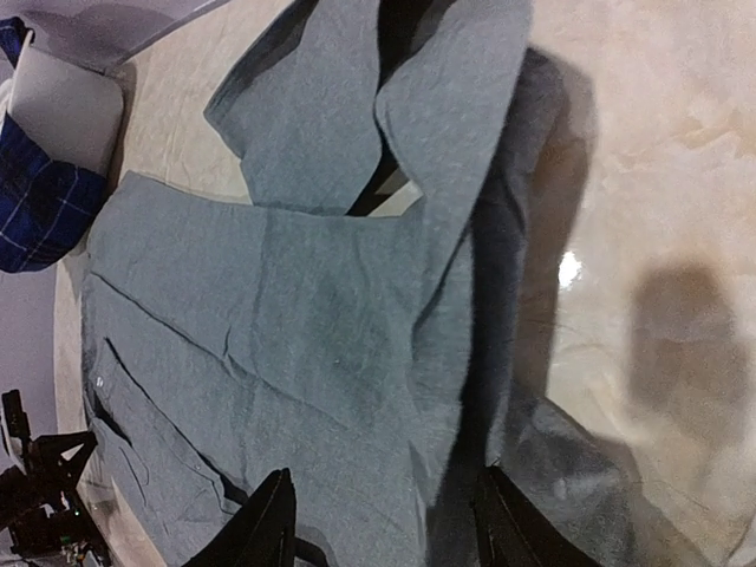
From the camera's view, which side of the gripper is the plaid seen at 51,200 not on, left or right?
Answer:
right
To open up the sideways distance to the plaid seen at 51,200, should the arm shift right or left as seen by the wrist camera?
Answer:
right
